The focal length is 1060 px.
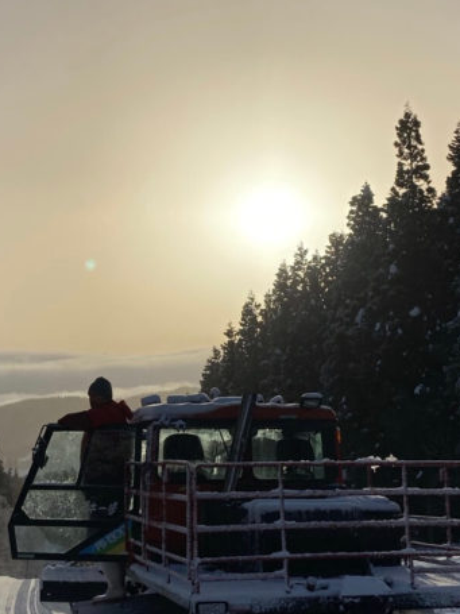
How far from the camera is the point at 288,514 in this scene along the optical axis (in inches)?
387

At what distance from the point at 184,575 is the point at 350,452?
42.6 metres

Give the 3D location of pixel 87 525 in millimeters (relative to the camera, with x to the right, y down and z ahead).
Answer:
(-1769, 2692, 13099)

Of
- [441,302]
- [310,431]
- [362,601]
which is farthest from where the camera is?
[441,302]

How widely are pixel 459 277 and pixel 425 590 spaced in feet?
130

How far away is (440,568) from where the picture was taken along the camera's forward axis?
1040 cm

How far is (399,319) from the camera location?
166ft

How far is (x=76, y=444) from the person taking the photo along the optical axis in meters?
13.6

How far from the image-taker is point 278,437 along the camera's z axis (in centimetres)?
1249

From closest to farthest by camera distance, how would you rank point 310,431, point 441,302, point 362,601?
point 362,601
point 310,431
point 441,302

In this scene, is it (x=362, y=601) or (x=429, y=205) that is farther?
(x=429, y=205)

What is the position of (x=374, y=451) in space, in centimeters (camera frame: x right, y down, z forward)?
(681, 681, 5082)

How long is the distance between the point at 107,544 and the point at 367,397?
38965 millimetres

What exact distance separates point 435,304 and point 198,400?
130 ft

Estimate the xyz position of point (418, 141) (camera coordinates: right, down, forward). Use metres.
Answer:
(9.78, -8.63, 55.04)

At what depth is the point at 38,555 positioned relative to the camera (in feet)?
44.3

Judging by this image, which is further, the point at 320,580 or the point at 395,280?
the point at 395,280

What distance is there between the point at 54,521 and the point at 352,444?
40.7 m

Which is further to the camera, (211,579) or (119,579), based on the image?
(119,579)

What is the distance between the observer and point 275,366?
68614 millimetres

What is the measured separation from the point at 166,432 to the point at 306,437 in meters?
1.71

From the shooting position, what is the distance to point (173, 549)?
10846 mm

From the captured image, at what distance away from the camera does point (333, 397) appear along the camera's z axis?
5357 centimetres
